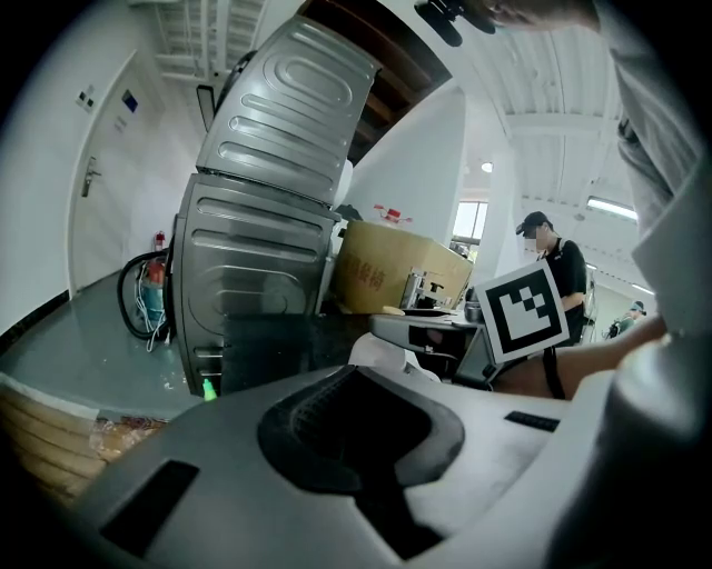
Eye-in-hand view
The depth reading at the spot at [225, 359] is 17 centimetres.
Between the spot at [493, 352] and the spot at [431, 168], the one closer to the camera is the spot at [493, 352].
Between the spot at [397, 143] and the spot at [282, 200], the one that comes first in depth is the spot at [282, 200].
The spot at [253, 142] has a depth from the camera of 36 centimetres.
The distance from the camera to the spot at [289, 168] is 45 centimetres.
